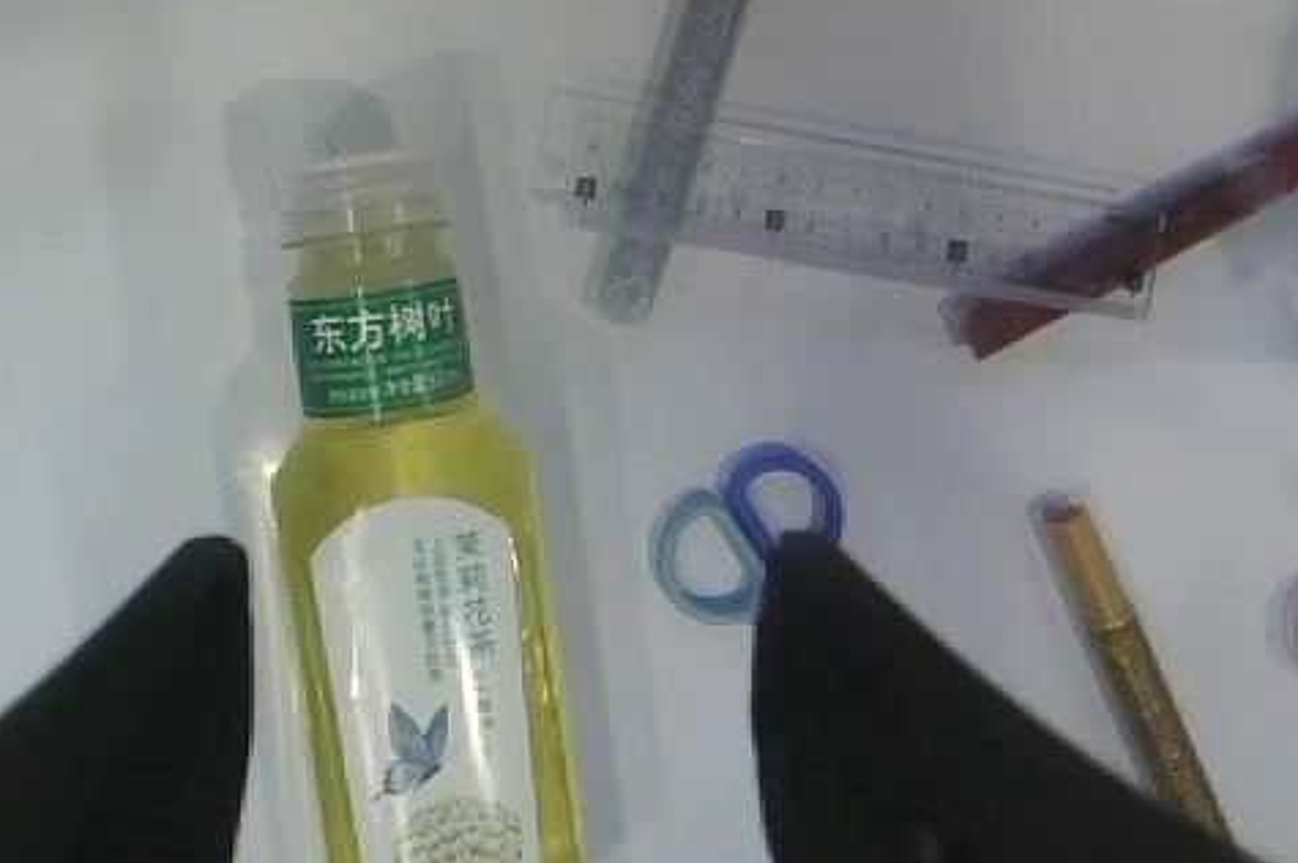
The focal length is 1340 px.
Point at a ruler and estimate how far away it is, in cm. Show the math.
Location: (875, 203)
Edge pixels: (538, 151), (1159, 248)
Size in the image = sqrt((1159 - 538)**2 + (248 - 151)**2) = 629 px
True size ~ 16.9 cm
Depth = focal length * true size / size in the image = 1340 * 16.9 / 629 = 36.0 cm
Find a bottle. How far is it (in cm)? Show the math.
Location: (403, 490)
Edge pixels: (289, 592), (541, 556)
Size in the image = sqrt((541 - 289)**2 + (592 - 556)**2) = 255 px
True size ~ 5.6 cm
Depth = focal length * true size / size in the image = 1340 * 5.6 / 255 = 29.4 cm
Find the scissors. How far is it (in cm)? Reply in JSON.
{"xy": [730, 509], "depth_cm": 35.7}
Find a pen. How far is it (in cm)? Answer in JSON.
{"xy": [1143, 700], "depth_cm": 36.7}
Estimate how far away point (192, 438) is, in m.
0.34
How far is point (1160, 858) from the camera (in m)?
0.07
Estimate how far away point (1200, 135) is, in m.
0.37
